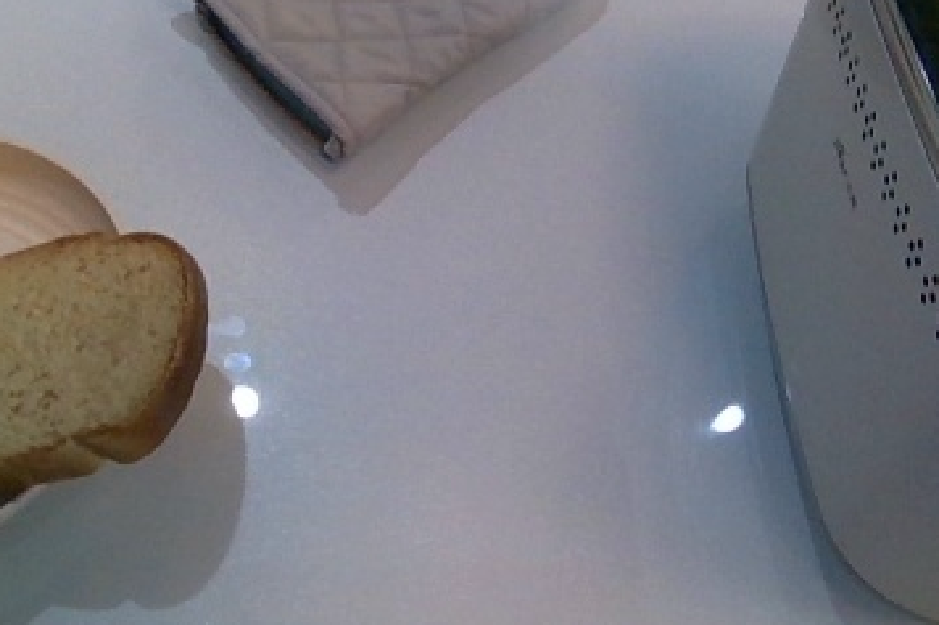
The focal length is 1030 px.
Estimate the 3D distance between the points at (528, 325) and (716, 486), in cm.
11.0
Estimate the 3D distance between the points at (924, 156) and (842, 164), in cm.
6.3
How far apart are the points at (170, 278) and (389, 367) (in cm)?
10.7
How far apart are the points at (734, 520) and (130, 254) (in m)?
0.276
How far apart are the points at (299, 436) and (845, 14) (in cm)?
28.2
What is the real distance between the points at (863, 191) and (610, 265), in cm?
17.6
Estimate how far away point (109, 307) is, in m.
0.418
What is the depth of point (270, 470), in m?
0.439
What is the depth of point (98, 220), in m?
0.466
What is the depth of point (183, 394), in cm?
38.8
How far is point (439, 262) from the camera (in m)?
0.507
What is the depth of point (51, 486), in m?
0.390
